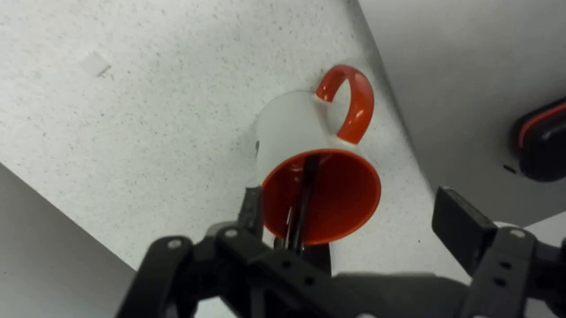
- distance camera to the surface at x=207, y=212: 33.6 cm
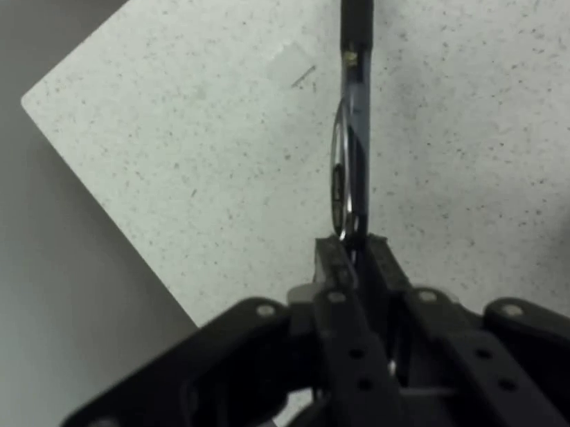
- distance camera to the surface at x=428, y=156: 23.0 cm
